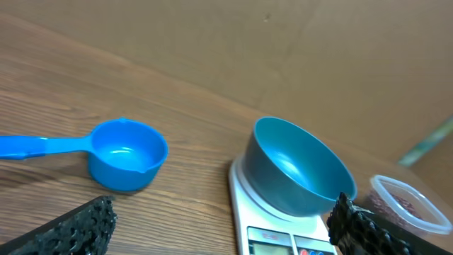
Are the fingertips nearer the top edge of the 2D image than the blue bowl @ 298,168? No
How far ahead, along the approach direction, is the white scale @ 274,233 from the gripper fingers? Roughly 13.6 cm
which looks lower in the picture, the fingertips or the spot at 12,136 The fingertips
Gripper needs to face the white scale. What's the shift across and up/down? Right by 6.1 cm and down by 18.2 cm
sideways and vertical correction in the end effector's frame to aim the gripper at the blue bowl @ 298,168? Right by 12.6 cm and down by 17.2 cm
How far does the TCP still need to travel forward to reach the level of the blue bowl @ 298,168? Roughly 26.3 cm
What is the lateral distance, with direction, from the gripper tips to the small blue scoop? Left by 13.5 cm
